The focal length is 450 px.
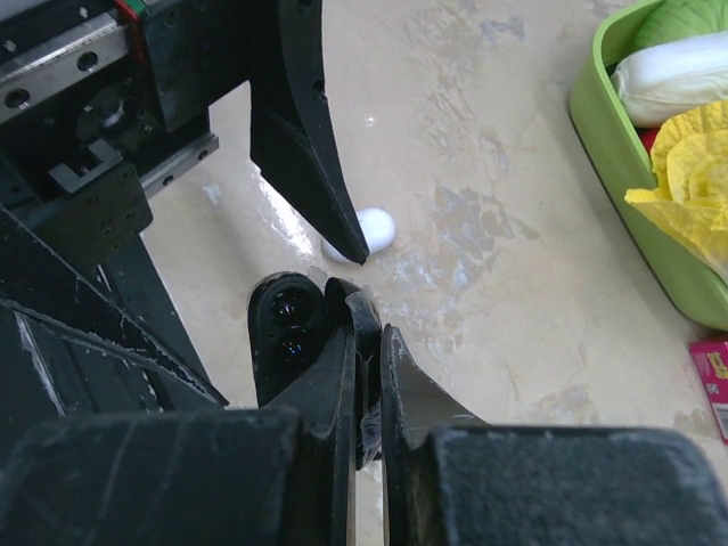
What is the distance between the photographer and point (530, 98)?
486 mm

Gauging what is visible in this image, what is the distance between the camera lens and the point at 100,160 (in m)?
0.153

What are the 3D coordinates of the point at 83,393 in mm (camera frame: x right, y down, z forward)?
(-213, 92, 340)

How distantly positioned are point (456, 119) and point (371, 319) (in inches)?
15.07

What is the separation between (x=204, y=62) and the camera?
150mm

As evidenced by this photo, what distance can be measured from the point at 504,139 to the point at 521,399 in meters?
0.263

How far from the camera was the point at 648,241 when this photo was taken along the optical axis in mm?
441

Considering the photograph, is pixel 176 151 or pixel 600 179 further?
pixel 600 179

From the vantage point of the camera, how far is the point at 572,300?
439mm

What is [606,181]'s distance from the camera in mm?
466

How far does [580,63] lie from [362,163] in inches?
11.65

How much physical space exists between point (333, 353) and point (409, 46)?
1.470ft

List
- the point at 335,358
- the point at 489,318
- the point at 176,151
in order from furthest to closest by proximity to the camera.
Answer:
the point at 489,318
the point at 176,151
the point at 335,358

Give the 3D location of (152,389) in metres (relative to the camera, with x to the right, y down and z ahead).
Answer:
(-0.167, 0.091, 0.352)

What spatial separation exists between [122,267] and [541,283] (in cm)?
38.1

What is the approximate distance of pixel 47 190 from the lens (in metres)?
0.150

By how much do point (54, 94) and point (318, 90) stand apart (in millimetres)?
85

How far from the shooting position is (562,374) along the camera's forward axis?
419 millimetres

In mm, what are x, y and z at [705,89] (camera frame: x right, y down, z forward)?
(291, -156, 373)

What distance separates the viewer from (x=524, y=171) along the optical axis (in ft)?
1.518

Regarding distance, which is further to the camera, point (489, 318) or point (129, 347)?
point (489, 318)

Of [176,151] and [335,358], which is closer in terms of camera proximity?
[335,358]

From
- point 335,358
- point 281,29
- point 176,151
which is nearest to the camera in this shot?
point 335,358
